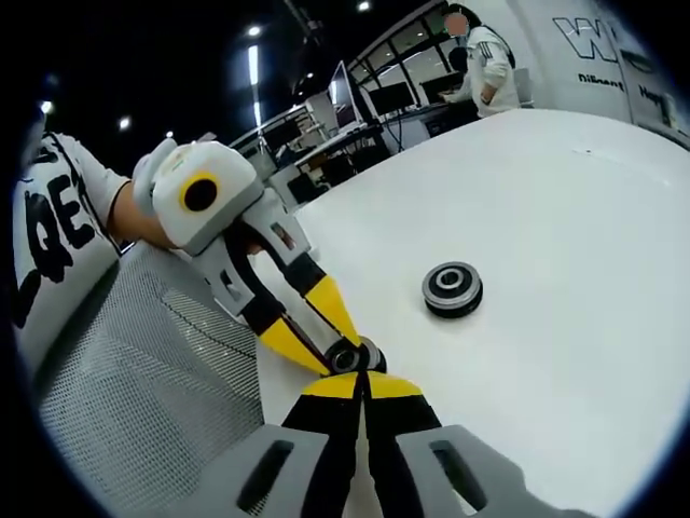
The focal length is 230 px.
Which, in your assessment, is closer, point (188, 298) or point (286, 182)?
point (188, 298)

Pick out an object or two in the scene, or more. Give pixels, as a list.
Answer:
- black rubber ring [452,312]

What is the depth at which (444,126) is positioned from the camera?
5.513 ft

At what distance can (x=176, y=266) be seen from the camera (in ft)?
0.777

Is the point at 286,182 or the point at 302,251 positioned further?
the point at 286,182

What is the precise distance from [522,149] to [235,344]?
56.4 cm

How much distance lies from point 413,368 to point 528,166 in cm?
34.1

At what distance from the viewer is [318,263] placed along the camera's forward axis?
0.977 feet

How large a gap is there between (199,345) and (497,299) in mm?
277

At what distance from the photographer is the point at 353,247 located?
288 millimetres

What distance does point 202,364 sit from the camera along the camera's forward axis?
0.177m

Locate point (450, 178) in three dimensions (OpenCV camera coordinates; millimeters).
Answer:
(153, -140, 328)

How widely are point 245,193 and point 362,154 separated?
2.720 m

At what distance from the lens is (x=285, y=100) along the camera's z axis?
3.632 metres

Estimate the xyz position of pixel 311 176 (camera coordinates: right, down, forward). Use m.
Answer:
(-0.657, -1.343, 3.216)

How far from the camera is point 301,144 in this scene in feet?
10.933

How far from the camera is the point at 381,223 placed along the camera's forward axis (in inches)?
12.03

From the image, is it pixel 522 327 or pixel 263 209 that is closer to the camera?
pixel 522 327
